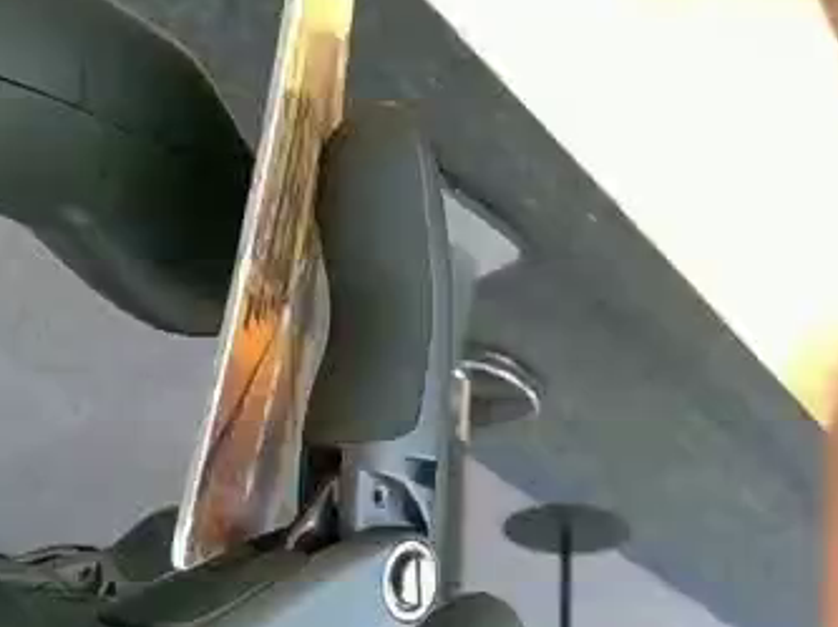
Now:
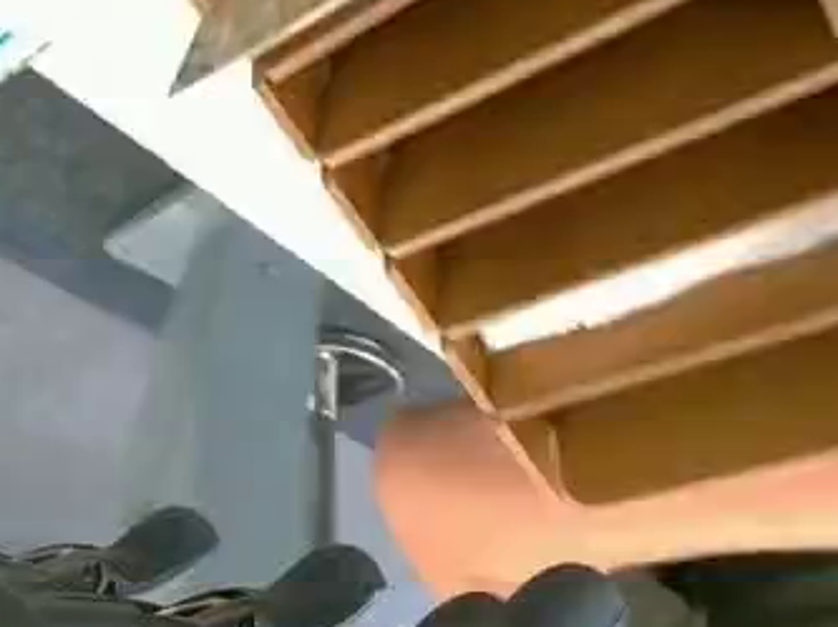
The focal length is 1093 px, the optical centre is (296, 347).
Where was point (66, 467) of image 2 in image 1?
[185, 474]
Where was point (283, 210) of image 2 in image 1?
[576, 98]
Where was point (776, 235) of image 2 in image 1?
out of view
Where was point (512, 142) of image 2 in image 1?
out of view
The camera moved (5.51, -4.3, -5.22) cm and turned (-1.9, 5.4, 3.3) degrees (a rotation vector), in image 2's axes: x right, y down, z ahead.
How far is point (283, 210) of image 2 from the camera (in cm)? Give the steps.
Match in image 1: (576, 98)
Lens distortion: small
Without the rotation = (576, 98) rotated by (1.9, -5.4, -3.3) degrees = (455, 52)
Parallax in x = 455 − 283 = 172 px
Pixels from centre = 455 − 296 = 159 px
Depth = (focal length × move right − pixels from centre × move ahead) ÷ parallax = (1093 × 5.51 − 159 × (-5.22)) ÷ 172 = (6022.43 − (-829.98)) ÷ 172 = 6852.41 ÷ 172 = 39.8 cm
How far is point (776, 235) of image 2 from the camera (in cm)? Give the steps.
Match in image 1: out of view, so can't triangulate
Estimated depth ≈ 23.1 cm
